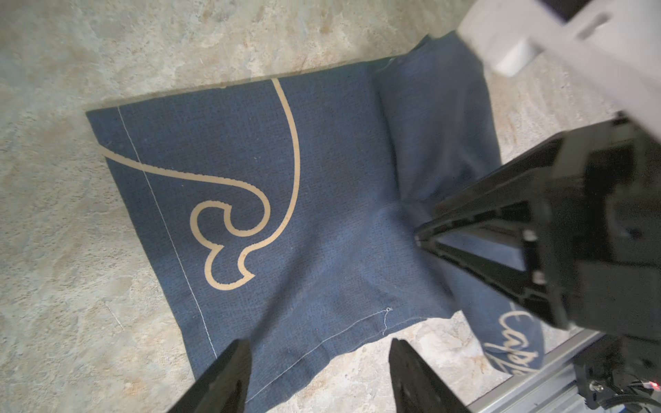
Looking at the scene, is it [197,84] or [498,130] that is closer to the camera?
[197,84]

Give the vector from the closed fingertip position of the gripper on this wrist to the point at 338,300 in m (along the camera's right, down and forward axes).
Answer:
(0.012, 0.023, 0.104)

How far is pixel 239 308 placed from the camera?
18.1cm

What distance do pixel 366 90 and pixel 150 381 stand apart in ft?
0.869

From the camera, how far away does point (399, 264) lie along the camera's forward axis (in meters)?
0.209

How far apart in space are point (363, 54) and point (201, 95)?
12.6 centimetres

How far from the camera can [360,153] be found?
0.624 feet

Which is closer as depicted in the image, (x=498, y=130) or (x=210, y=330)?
(x=210, y=330)

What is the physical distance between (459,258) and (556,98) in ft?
0.733

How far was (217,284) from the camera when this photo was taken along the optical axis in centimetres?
17.5

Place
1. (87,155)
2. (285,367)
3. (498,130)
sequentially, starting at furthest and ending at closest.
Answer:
(498,130) > (285,367) > (87,155)

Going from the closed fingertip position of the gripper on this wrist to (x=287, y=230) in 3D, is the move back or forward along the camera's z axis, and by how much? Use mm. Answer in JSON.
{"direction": "forward", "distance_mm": 88}

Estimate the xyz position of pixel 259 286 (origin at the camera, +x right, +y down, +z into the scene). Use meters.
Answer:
(-0.052, 0.057, 0.182)

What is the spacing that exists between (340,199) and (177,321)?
0.491 feet

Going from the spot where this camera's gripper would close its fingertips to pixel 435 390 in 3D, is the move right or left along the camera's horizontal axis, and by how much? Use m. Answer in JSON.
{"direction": "right", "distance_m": 0.032}

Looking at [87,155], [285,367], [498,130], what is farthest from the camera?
[498,130]

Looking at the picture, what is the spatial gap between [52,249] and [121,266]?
0.039m

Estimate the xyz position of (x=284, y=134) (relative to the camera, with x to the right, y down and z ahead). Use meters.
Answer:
(-0.031, -0.054, 0.176)

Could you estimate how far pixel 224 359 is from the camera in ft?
0.251

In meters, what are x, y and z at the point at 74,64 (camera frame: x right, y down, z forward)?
(-0.156, -0.085, 0.143)

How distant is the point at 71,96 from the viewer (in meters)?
0.144

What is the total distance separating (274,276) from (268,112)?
0.118 metres

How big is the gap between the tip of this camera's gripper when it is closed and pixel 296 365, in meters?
0.127

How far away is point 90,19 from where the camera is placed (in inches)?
5.65

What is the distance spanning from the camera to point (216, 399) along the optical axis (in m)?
0.061

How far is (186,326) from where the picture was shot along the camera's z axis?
0.566 ft
